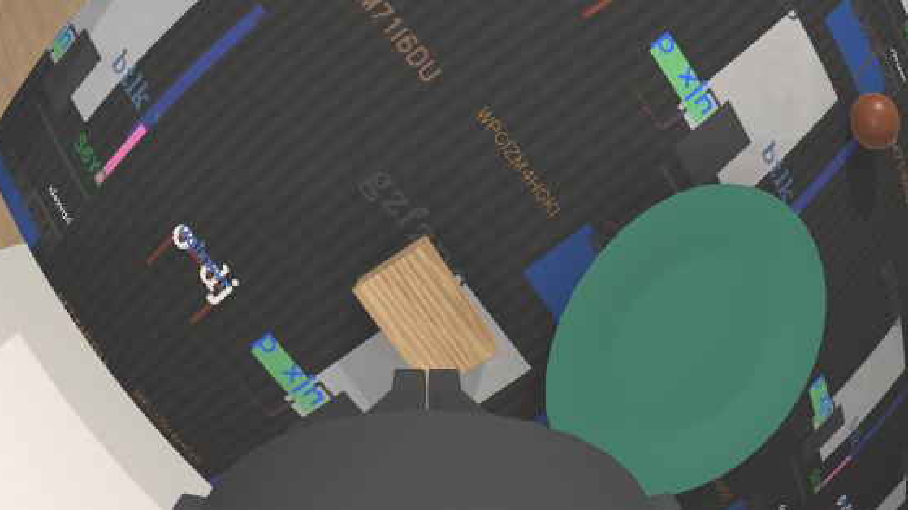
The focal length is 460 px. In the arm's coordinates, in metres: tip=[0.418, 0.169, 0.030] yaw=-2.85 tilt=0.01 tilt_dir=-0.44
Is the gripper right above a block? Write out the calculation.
Block: pixel (426, 311)
Spot straight below the gripper: (428, 302)
Offset right in the picture: about -0.001 m
Offset up in the picture: about -0.004 m
Picture right, in the arm's axes = (cos(yaw), sin(yaw)) = (cos(-2.85), sin(-2.85)) = (-0.958, -0.287)
Picture up, in the arm's axes = (-sin(yaw), cos(yaw)) = (0.287, -0.958)
Move = offset right * picture right + offset up * picture up = -0.001 * (-0.958, -0.287) + (-0.004) * (0.287, -0.958) = (0.000, 0.004) m
Target = tip + move = (0.418, 0.169) + (0.000, 0.004) = (0.418, 0.173) m
Distance to move = sqrt(0.000^2 + 0.004^2) = 0.004 m
Lined up (within 0.02 m)? 0.004 < 0.02, so yes
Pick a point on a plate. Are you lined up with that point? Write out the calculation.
Plate: pixel (689, 337)
Spot straight below the gripper: (428, 302)
Offset right in the picture: about 0.158 m
Offset up in the picture: about -0.034 m
Picture right, in the arm's axes = (cos(yaw), sin(yaw)) = (cos(-2.85), sin(-2.85)) = (-0.958, -0.287)
Picture up, in the arm's axes = (-sin(yaw), cos(yaw)) = (0.287, -0.958)
Move = offset right * picture right + offset up * picture up = 0.158 * (-0.958, -0.287) + (-0.034) * (0.287, -0.958) = (-0.161, -0.013) m
Target = tip + move = (0.418, 0.169) + (-0.161, -0.013) = (0.257, 0.156) m
Distance to move = sqrt((-0.161)^2 + (-0.013)^2) = 0.162 m
Lined up (within 0.02 m)? 0.162 >= 0.02, so no
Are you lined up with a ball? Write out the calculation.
Ball: pixel (874, 121)
Spot straight below the gripper: (428, 302)
Offset right in the picture: about 0.291 m
Offset up in the picture: about 0.108 m
Picture right, in the arm's axes = (cos(yaw), sin(yaw)) = (cos(-2.85), sin(-2.85)) = (-0.958, -0.287)
Picture up, in the arm's axes = (-sin(yaw), cos(yaw)) = (0.287, -0.958)
Move = offset right * picture right + offset up * picture up = 0.291 * (-0.958, -0.287) + 0.108 * (0.287, -0.958) = (-0.248, -0.187) m
Target = tip + move = (0.418, 0.169) + (-0.248, -0.187) = (0.170, -0.018) m
Distance to move = sqrt((-0.248)^2 + (-0.187)^2) = 0.311 m
Lined up (within 0.02 m)? 0.311 >= 0.02, so no
